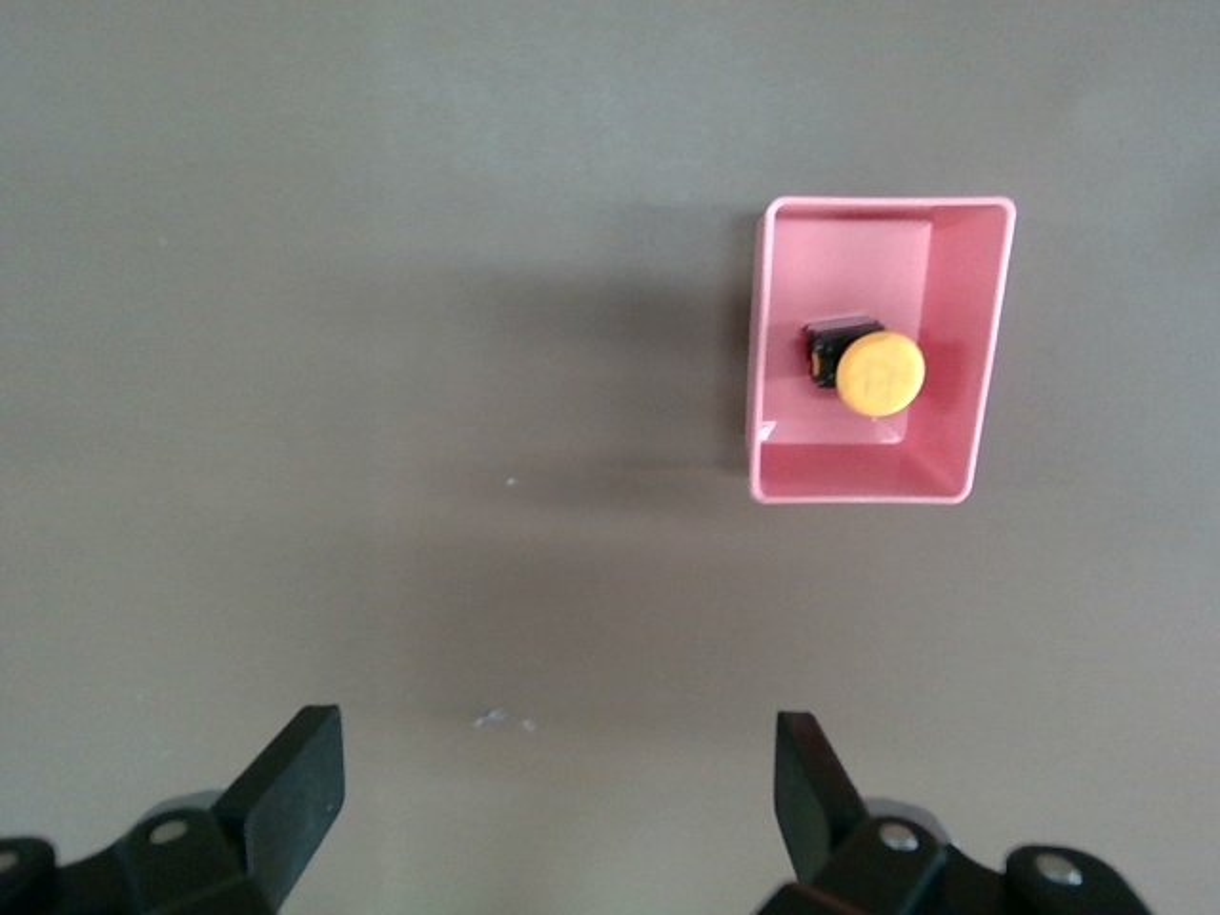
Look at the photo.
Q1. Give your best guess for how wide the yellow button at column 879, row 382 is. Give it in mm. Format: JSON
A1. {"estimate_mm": 38}

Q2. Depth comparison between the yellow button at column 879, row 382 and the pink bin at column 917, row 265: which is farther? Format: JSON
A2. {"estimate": "pink bin"}

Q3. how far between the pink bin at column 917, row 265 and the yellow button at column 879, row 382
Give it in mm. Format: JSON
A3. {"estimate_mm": 100}

